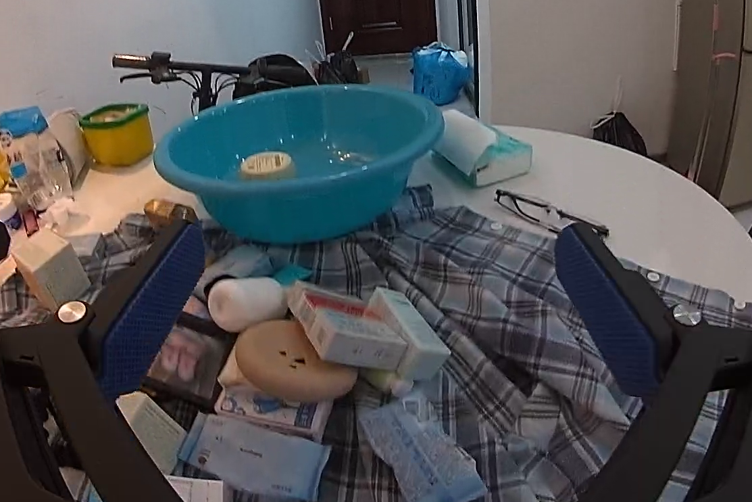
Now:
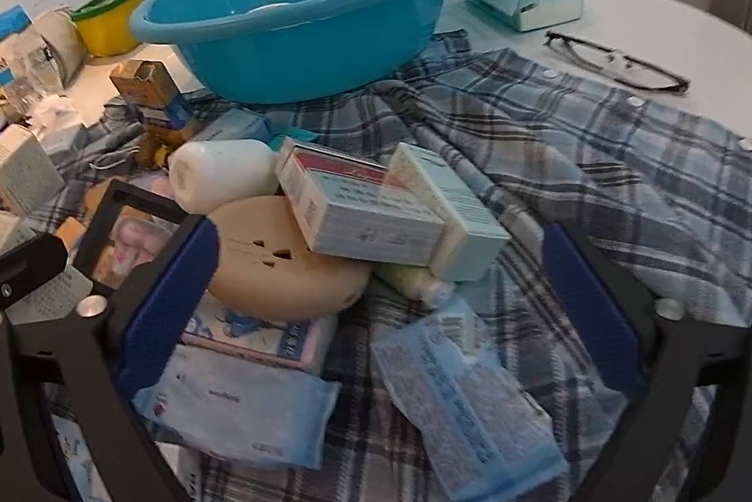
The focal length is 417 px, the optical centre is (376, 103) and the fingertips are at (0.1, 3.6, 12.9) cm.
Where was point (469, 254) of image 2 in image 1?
[422, 363]
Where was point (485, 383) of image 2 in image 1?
[432, 439]
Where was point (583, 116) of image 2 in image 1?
[517, 263]
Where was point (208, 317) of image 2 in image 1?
[242, 400]
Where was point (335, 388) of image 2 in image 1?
[329, 448]
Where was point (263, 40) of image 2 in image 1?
[274, 203]
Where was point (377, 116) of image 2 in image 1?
[358, 261]
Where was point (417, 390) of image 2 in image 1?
[390, 442]
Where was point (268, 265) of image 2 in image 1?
[290, 367]
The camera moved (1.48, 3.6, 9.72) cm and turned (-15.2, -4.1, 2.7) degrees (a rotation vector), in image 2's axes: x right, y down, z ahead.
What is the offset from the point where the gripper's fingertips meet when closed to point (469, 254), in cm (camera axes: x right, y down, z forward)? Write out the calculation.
Same point in image 1: (422, 363)
Lens distortion: too large to triangulate
Estimated depth ≈ 16.7 cm
Right of the camera ≈ 4.0 cm
Down from the camera ≈ 6.4 cm
Offset = (right, down, depth) − fingertips = (4.0, 6.4, 16.7) − (0.1, 3.6, 12.9) = (3.9, 2.8, 3.8) cm
Between the fingers? no
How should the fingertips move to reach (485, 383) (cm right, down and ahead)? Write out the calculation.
Same point in image 1: (432, 439)
Lens distortion: too large to triangulate
Estimated depth ≈ 11.6 cm
Right of the camera ≈ 3.8 cm
Down from the camera ≈ 9.7 cm
Offset = (right, down, depth) − fingertips = (3.8, 9.7, 11.6) − (0.1, 3.6, 12.9) = (3.7, 6.1, -1.3) cm
Between the fingers? no
